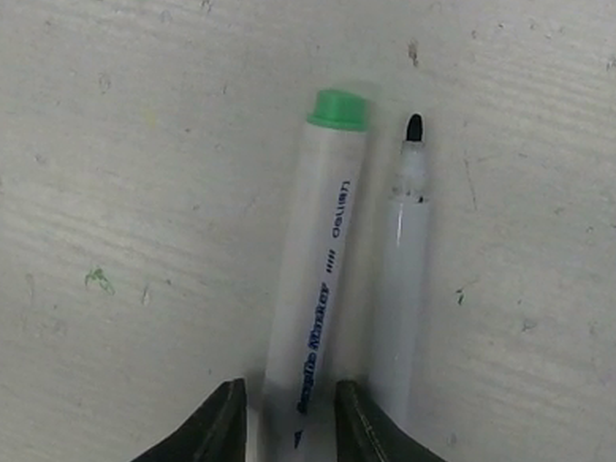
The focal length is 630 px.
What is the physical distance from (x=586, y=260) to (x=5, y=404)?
0.149 meters

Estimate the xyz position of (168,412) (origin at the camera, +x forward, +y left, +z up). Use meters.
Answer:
(0.156, 0.036, -0.046)

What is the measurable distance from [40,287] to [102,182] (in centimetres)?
3.2

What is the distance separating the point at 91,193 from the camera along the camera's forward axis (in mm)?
145

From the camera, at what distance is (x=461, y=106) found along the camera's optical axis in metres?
0.132

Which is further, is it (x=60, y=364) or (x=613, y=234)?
(x=60, y=364)

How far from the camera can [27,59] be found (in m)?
0.140

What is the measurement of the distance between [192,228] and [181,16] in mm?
46

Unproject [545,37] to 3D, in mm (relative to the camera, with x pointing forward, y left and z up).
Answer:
(127, -47, 38)

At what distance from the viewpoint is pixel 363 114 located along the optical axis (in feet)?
0.424

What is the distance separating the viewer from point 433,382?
14.5cm

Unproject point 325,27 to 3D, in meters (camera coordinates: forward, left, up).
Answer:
(0.131, -0.003, 0.042)

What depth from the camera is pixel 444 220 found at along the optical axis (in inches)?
5.40

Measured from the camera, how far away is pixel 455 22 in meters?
0.128

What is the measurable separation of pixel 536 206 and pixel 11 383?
13.7cm

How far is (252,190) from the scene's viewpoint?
0.461ft

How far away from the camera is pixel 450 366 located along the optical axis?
0.144 m

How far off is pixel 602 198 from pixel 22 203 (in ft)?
0.429

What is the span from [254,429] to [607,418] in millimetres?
84

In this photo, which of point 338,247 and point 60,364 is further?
point 60,364
